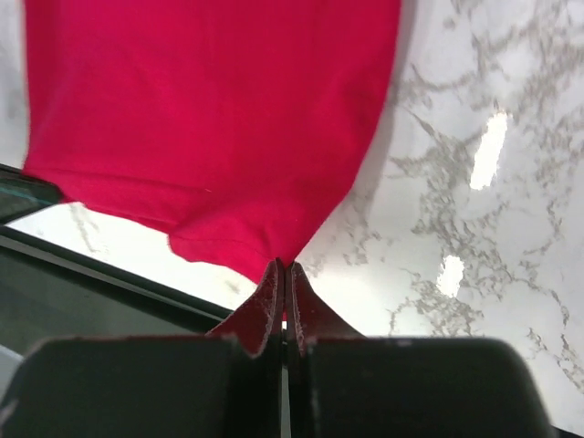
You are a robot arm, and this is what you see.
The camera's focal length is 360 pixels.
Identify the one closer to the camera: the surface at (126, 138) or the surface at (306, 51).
the surface at (306, 51)
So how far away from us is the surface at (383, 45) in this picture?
14.0 centimetres
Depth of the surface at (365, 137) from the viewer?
15.5 centimetres
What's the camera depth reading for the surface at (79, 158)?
21.4 centimetres
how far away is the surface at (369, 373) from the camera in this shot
3.2 centimetres
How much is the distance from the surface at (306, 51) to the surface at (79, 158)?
15.1 centimetres
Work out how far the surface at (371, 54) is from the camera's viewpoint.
14.2 centimetres
